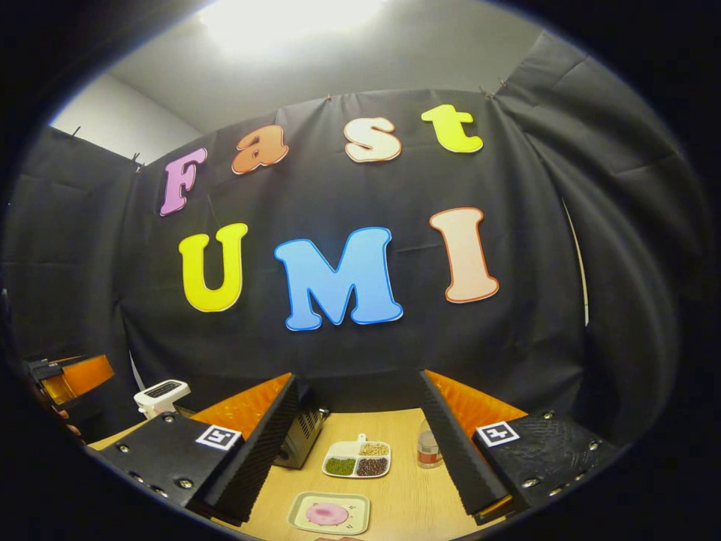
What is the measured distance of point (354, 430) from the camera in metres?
0.538

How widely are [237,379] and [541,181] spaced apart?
1292mm

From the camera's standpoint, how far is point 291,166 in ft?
2.312

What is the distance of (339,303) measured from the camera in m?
0.660

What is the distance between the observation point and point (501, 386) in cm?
59.7

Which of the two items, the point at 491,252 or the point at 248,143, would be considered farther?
the point at 248,143

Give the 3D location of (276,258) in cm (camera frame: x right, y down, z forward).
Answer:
(-25.0, -4.3, 68.2)

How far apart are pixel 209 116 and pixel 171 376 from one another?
2.605 metres

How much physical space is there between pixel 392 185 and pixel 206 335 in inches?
32.81

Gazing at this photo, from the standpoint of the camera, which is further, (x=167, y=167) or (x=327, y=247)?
(x=167, y=167)

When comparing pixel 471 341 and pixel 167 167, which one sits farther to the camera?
pixel 167 167

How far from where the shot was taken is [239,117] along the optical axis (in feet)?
5.667

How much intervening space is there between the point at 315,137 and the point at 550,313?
3.356 feet

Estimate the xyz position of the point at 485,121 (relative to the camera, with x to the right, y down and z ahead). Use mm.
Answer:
(491, -663, 666)

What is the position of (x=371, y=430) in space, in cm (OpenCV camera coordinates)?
(3.4, 50.8, 53.2)

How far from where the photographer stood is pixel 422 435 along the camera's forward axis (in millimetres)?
345

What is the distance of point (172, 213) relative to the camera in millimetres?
741

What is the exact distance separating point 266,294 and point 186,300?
34.7 cm

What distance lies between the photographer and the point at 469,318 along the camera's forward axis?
2.051 ft

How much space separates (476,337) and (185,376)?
3.502 ft

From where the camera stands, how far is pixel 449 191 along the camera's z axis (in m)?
0.659
